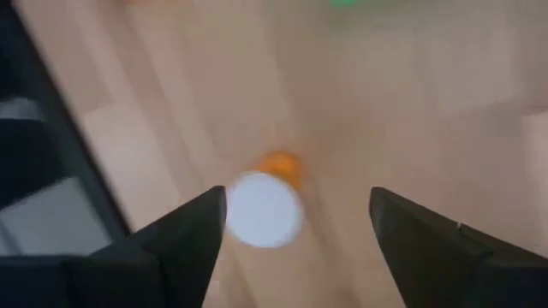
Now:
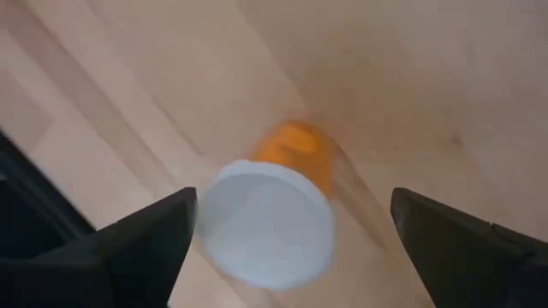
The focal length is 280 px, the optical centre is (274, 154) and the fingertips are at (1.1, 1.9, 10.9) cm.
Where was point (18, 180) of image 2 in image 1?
[52, 127]
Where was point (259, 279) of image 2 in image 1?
[253, 240]
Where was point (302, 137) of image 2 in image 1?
[288, 163]
